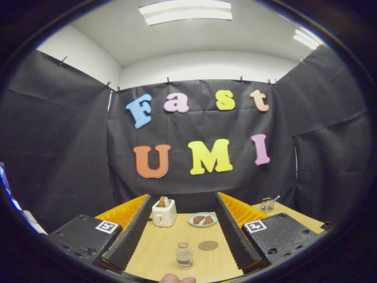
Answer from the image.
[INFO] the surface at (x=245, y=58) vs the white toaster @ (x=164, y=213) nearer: The white toaster @ (x=164, y=213).
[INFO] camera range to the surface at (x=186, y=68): 172.8 cm.
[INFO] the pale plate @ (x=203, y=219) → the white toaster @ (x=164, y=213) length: 27.0 cm.
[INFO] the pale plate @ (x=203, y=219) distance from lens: 69.6 cm.
